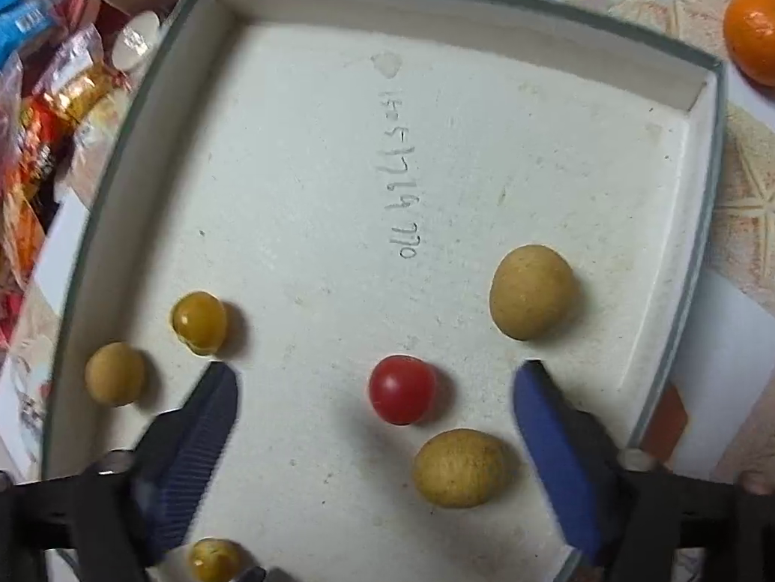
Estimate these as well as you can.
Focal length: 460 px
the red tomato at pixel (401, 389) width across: 2 cm.
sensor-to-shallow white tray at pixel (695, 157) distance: 12 cm.
